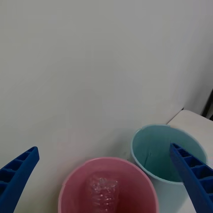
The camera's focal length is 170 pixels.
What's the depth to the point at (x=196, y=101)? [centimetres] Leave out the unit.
102.3
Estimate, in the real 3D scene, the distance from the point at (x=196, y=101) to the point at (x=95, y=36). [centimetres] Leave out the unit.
92.0
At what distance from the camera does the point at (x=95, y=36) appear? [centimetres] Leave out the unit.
29.0
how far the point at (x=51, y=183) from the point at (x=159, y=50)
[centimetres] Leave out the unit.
41.4
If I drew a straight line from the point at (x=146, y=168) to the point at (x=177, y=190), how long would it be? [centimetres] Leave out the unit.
19.1
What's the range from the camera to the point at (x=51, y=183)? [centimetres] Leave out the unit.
36.5
